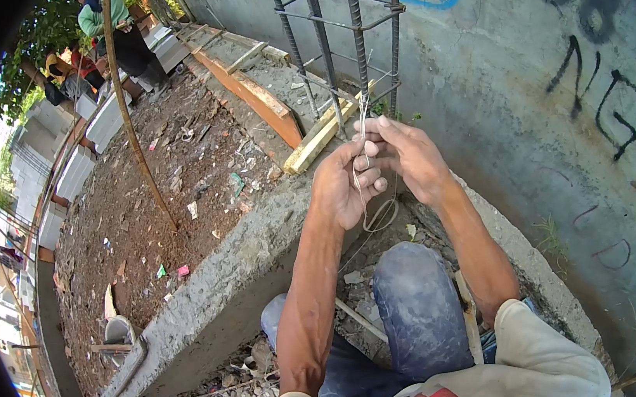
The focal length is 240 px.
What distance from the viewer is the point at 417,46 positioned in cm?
94.9

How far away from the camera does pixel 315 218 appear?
1.020 feet

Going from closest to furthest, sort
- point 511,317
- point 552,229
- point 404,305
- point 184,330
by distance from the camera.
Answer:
point 511,317 → point 404,305 → point 184,330 → point 552,229

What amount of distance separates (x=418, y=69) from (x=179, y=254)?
4.931 ft

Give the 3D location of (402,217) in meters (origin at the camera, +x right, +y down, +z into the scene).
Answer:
(0.332, 0.072, 0.897)

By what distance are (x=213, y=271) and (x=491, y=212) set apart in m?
0.736

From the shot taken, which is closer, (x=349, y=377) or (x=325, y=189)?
(x=325, y=189)

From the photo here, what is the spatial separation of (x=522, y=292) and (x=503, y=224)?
0.248m

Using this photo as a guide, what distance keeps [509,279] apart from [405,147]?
259 millimetres

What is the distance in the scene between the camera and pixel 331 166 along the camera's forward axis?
0.308m

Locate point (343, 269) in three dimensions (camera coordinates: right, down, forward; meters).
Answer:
(0.095, 0.264, 0.864)

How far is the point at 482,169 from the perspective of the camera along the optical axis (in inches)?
46.06

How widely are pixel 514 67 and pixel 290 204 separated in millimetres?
977

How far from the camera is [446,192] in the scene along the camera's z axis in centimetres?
28.3

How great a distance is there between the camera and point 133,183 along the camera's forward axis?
1209 mm

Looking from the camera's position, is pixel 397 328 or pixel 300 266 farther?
pixel 397 328

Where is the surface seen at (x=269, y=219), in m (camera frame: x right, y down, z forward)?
(-0.108, 0.047, 0.524)

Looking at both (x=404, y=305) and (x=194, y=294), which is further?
(x=194, y=294)

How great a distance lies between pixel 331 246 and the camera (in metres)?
0.320

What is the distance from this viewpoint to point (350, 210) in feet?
1.063

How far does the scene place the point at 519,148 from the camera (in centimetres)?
81.2

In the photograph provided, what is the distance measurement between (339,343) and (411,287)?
0.254m

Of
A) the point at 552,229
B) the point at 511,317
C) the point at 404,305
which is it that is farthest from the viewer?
the point at 552,229
